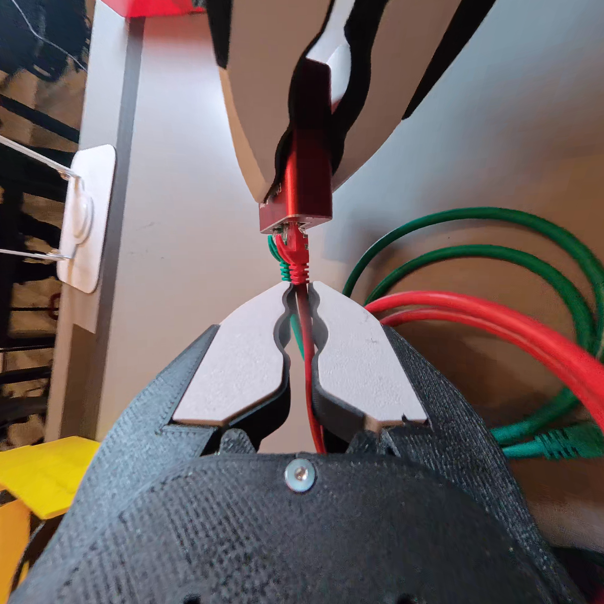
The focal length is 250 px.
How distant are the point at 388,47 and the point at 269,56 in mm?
42

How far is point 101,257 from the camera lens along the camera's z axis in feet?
1.248

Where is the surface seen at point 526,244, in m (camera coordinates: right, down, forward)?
(0.115, -0.029, 0.130)

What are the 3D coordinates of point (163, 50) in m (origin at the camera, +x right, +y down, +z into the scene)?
(-0.174, -0.316, 0.319)

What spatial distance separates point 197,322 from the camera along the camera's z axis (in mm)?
261

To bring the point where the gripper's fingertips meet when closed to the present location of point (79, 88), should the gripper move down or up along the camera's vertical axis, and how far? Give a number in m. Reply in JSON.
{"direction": "up", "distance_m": 1.981}

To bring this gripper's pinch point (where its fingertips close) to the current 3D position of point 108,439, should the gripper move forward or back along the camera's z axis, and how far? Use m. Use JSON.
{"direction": "back", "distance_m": 0.085}

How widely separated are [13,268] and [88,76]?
1.255m

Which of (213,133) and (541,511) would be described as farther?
(213,133)

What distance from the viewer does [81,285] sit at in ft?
1.337

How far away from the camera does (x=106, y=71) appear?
0.404 metres

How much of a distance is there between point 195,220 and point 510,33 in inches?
10.63

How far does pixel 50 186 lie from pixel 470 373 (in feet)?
4.969

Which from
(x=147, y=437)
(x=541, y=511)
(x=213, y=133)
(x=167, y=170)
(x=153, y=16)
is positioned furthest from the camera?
(x=153, y=16)

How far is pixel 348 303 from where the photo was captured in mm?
108

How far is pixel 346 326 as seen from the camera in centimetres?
9.5

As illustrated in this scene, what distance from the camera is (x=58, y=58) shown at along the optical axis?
152.2cm

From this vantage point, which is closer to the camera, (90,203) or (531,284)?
(531,284)

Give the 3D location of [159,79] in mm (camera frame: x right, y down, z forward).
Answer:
(-179, -280, 319)

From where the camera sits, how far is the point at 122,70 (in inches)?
14.74

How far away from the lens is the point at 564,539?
0.383 ft

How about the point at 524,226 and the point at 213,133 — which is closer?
the point at 524,226

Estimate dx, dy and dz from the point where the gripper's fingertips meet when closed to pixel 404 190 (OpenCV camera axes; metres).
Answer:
(0.066, -0.062, 0.018)

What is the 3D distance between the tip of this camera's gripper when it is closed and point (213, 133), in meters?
0.223

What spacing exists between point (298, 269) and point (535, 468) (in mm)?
151

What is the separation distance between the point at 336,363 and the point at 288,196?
75mm

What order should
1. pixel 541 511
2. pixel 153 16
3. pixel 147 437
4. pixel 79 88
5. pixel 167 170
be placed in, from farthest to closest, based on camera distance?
1. pixel 79 88
2. pixel 153 16
3. pixel 167 170
4. pixel 541 511
5. pixel 147 437
